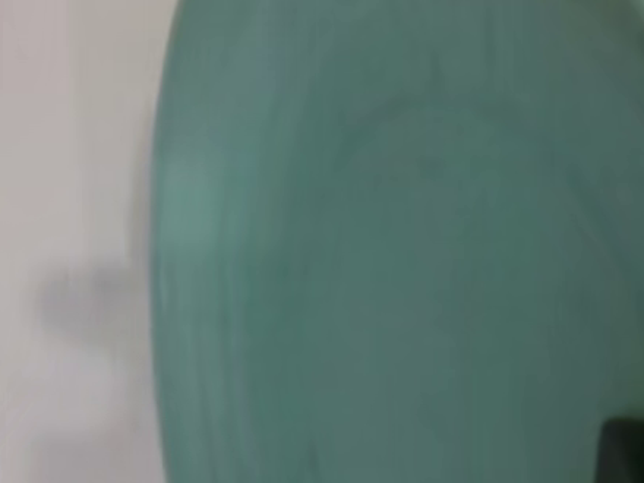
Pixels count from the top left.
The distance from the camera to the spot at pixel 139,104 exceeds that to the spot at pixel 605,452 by 9.9 inches.
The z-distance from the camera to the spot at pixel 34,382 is 14.1 inches.
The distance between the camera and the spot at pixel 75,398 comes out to 14.3 inches.
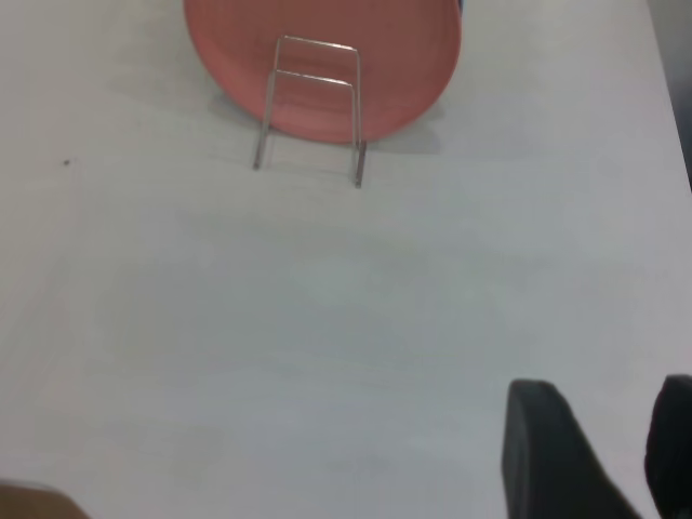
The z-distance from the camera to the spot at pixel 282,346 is 18.2 inches.
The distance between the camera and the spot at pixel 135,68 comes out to 23.1 inches.
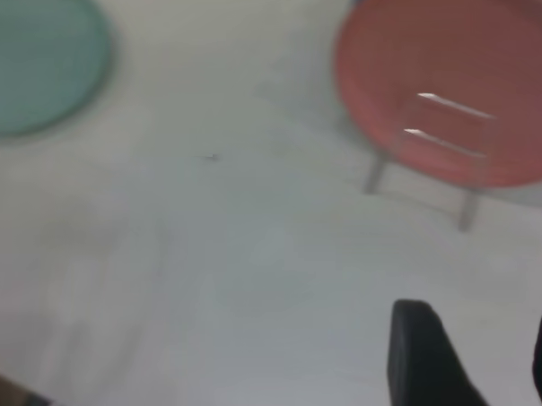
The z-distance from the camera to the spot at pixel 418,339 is 4.1 inches.
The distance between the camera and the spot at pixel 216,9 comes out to 23.6 inches.
